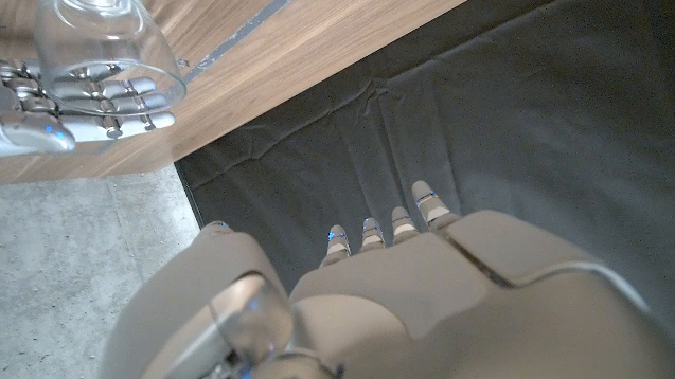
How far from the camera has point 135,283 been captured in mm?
702

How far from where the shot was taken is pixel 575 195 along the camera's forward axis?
1.301ft

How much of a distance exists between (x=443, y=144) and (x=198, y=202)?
0.806 meters

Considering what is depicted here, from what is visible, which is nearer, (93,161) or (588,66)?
(588,66)

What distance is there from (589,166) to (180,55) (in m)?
0.645

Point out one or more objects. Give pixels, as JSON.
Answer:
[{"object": "cup", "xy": [100, 52]}]

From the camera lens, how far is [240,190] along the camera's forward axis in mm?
739

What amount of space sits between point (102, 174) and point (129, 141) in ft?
0.892

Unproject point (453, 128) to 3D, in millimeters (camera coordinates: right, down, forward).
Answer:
(223, -108, 465)

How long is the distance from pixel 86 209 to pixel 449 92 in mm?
972

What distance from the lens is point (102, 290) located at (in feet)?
2.102

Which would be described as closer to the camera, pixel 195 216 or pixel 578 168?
pixel 578 168

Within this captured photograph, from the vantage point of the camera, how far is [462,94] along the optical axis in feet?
1.481

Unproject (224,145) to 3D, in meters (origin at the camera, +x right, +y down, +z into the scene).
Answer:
(-0.359, -0.127, 0.740)

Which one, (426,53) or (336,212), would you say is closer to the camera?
(426,53)

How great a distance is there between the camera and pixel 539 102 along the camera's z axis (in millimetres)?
404

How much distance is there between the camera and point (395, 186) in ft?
1.730

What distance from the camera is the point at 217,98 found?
49.4 cm
